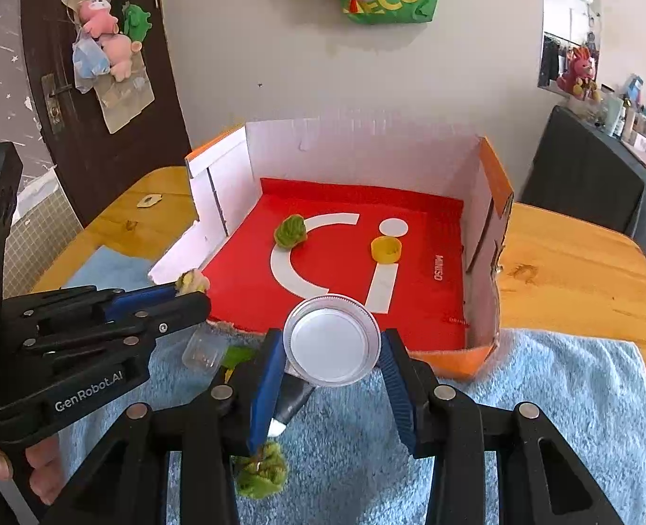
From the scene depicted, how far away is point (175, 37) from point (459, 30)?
1337 mm

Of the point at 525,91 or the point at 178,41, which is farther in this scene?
the point at 178,41

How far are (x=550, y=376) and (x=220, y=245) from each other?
35.2 centimetres

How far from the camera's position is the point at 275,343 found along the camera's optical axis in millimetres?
107

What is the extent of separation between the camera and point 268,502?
5.35 inches

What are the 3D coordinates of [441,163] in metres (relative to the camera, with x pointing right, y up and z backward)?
(0.125, 0.105, -0.279)

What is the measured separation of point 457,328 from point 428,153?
18.1 cm

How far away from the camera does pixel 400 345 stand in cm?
10.3

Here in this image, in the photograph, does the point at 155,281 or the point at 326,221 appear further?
the point at 326,221

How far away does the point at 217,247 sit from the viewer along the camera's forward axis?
31.4 cm

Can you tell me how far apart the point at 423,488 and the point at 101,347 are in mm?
184

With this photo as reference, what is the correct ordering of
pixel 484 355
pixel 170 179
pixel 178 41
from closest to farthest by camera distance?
pixel 484 355 → pixel 170 179 → pixel 178 41

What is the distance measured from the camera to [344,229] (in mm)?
318

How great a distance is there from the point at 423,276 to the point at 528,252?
0.148 meters

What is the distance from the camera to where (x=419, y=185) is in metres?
0.305

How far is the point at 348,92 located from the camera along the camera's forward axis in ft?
3.538

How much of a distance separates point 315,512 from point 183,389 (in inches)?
5.33

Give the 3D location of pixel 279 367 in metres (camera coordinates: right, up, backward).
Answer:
(-0.017, -0.040, -0.104)

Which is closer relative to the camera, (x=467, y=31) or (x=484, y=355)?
(x=484, y=355)

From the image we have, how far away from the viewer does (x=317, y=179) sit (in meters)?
0.343

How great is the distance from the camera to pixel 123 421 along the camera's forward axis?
5.7 centimetres

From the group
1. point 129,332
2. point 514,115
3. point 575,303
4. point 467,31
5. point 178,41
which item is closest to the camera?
point 129,332

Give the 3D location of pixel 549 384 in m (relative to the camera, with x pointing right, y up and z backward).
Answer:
(0.178, -0.097, -0.163)
